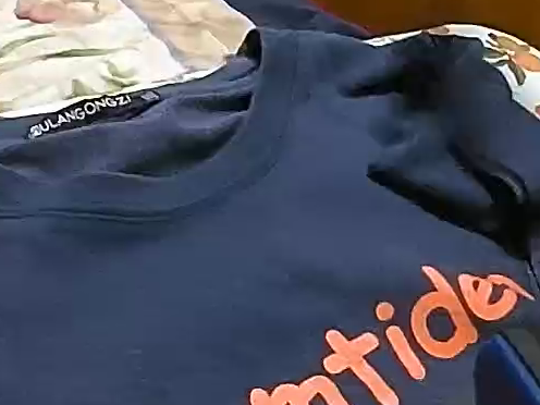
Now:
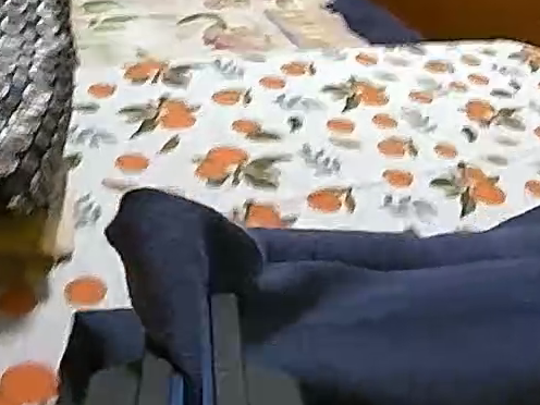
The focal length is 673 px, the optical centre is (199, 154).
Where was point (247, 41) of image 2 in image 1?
[71, 10]
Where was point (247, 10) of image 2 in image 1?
out of view
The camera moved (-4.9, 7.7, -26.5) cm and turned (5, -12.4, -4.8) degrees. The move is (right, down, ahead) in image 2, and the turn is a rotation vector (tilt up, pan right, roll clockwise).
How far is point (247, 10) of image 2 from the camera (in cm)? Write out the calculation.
Same point in image 1: out of view, so can't triangulate
Depth ≈ 139.6 cm
